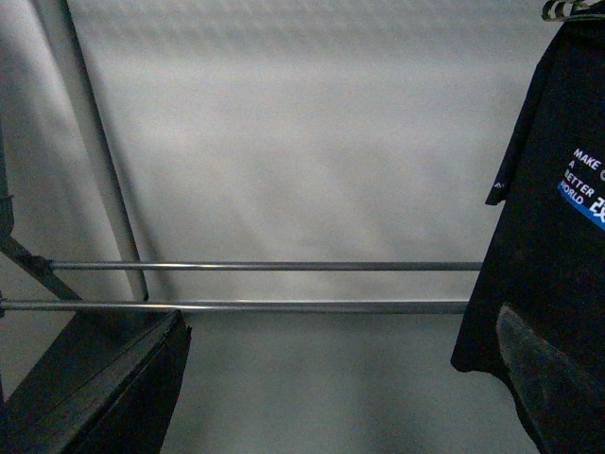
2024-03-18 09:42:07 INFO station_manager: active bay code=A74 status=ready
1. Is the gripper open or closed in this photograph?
The gripper is open.
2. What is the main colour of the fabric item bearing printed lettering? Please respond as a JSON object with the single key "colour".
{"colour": "black"}
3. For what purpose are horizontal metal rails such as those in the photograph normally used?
They are normally used for hanging or supporting items.
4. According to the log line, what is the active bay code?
The active bay code is A74.
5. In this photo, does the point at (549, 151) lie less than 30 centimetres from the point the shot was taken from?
Nope.
